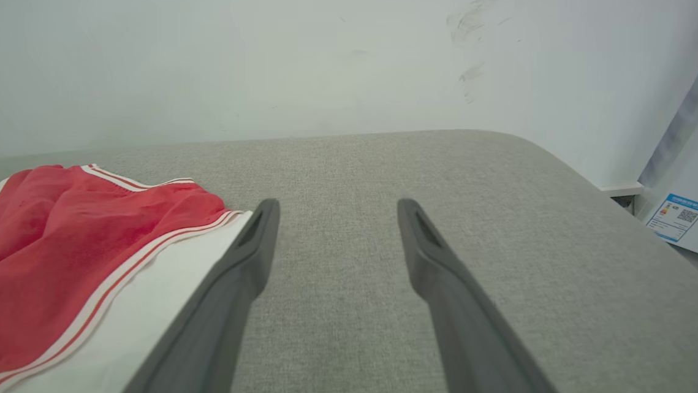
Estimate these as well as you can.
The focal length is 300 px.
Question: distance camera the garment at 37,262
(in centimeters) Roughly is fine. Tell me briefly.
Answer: The distance from the camera to the garment at 37,262 is 14 cm.

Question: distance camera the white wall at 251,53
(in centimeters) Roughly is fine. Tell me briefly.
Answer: The distance from the camera to the white wall at 251,53 is 49 cm.

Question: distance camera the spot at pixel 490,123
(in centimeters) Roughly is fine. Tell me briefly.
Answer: The distance from the camera to the spot at pixel 490,123 is 62 cm.

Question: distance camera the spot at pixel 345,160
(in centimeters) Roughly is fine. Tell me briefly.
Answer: The distance from the camera to the spot at pixel 345,160 is 33 cm.

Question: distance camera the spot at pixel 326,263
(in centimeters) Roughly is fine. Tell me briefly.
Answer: The distance from the camera to the spot at pixel 326,263 is 21 cm.

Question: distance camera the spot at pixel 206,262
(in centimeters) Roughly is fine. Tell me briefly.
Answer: The distance from the camera to the spot at pixel 206,262 is 17 cm.

